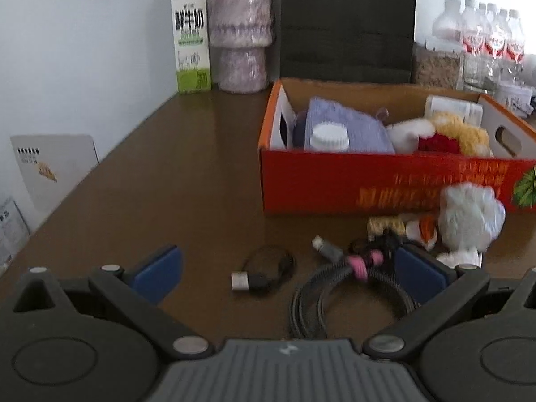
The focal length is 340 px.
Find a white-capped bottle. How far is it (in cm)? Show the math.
Location: (329, 137)
Opposite edges: (311, 136), (348, 136)
Apparent size = 348 - 311 = 37 px
Real size ≈ 3.8 cm
Distance = focal length × real size / apparent size = 340 × 3.8 / 37 = 34.9 cm
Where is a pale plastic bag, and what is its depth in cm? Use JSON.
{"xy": [472, 217], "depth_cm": 24.0}
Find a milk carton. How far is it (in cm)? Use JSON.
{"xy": [190, 38], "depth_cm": 62.5}
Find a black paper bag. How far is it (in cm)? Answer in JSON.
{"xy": [349, 9], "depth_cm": 56.5}
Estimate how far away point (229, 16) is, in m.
0.576
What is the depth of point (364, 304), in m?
0.225
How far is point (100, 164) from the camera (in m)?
0.407
